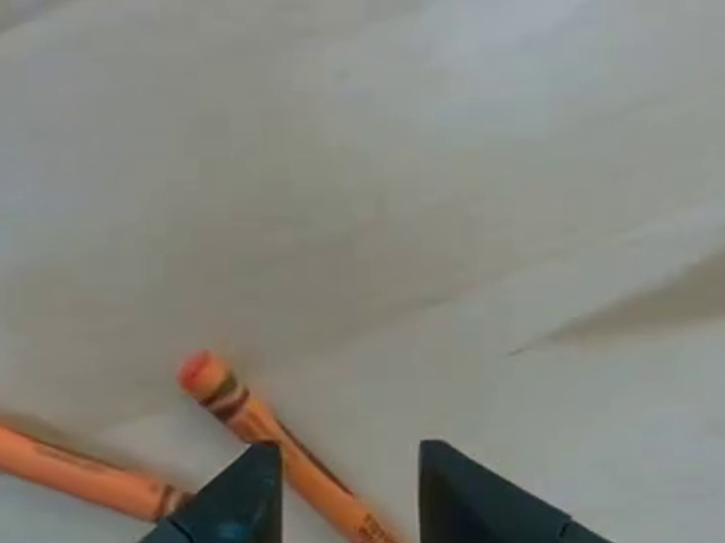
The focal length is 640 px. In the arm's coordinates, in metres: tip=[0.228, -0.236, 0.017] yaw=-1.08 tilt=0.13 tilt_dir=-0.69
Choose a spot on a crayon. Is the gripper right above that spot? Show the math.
Crayon: at (220, 393)
Where the gripper would land: (327, 409)
Gap right in the picture ~ -0.023 m
Gap up in the picture ~ 0.006 m
Picture right, in the arm's axes = (cos(yaw), sin(yaw)) = (cos(-1.08), sin(-1.08)) = (0.471, -0.882)
Picture up, in the arm's axes = (-sin(yaw), cos(yaw)) = (0.882, 0.471)
Move = gap right * picture right + gap up * picture up = -0.023 * (0.471, -0.882) + 0.006 * (0.882, 0.471) = (-0.006, 0.023) m
Target = tip + move = (0.228, -0.236) + (-0.006, 0.023) = (0.222, -0.213) m
Length of the move = sqrt((-0.006)**2 + 0.023**2) = 0.024 m
Lined up (within 0.02 m)? 0.024 >= 0.02, so no
